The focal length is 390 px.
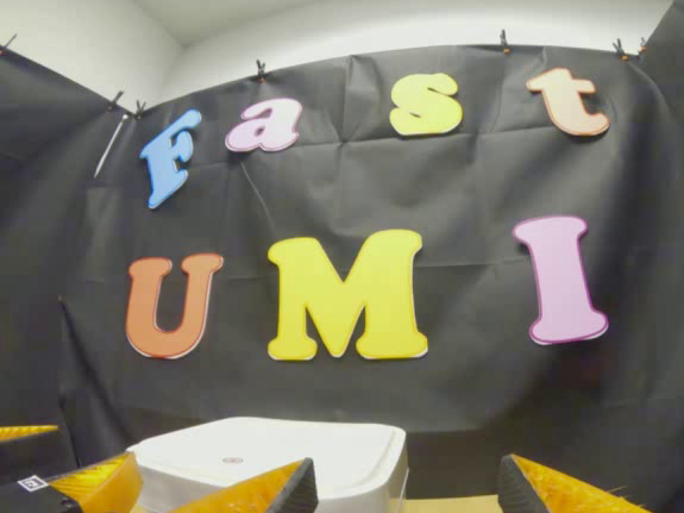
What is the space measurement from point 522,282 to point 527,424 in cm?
33.3

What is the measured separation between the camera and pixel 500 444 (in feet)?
2.045

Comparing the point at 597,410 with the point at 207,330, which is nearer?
the point at 597,410

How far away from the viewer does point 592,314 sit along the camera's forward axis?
0.626m

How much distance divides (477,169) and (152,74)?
209.8 cm

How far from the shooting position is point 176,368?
34.40 inches

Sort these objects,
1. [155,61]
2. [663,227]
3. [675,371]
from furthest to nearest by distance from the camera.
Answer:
1. [155,61]
2. [663,227]
3. [675,371]

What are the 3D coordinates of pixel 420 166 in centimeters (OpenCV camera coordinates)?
(18.0, -25.0, 87.7)

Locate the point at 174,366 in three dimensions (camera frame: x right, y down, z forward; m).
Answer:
(-0.446, 0.299, 0.878)

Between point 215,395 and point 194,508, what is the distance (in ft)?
2.695

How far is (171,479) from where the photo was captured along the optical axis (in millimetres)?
192

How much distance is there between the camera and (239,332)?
0.862 meters

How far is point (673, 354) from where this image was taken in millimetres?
543

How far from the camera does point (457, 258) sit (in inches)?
30.58

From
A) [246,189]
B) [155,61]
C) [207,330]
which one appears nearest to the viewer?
[207,330]

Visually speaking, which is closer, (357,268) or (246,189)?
(357,268)

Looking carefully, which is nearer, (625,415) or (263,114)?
(625,415)

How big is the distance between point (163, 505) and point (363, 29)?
79.78 inches

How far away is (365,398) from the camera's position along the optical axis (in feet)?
2.421

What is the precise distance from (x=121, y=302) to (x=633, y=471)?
4.575ft

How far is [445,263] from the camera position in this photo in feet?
2.561

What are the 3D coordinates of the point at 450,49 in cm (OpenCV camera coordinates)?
(29.2, -74.4, 98.6)

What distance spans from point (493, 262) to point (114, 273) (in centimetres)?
104.6
